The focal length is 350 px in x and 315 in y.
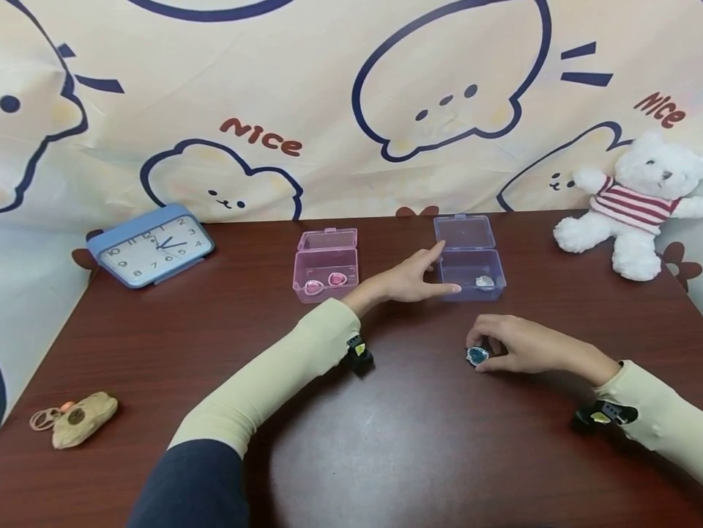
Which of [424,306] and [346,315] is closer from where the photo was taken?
[346,315]

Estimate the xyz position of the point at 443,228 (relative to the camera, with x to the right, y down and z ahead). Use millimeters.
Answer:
(161, -69, 601)

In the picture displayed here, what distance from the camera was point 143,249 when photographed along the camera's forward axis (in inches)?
23.34

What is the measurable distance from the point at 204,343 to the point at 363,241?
0.324 m

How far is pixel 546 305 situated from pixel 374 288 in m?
0.290

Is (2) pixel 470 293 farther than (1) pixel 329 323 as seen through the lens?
Yes

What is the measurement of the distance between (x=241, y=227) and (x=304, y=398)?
0.384m

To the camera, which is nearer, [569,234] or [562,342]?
[562,342]

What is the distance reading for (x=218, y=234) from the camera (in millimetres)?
702

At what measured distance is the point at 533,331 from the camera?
16.41 inches

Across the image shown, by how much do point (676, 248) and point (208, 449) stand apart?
793mm

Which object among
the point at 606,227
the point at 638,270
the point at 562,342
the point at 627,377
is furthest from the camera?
the point at 606,227

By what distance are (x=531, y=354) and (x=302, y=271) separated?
1.244 ft

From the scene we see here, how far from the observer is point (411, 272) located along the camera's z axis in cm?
48.7

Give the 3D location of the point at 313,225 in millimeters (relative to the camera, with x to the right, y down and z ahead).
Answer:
(-73, -85, 707)

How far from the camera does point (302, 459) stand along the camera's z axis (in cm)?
43.1

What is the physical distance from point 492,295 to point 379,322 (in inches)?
7.50

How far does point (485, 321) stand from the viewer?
0.465m

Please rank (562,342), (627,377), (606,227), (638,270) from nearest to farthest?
(627,377) < (562,342) < (638,270) < (606,227)

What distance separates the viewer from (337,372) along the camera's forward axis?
1.632 feet

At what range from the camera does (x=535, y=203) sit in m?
0.664

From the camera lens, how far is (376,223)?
2.283ft

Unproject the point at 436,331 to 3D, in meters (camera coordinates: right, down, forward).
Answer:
(0.129, 0.114, 0.518)
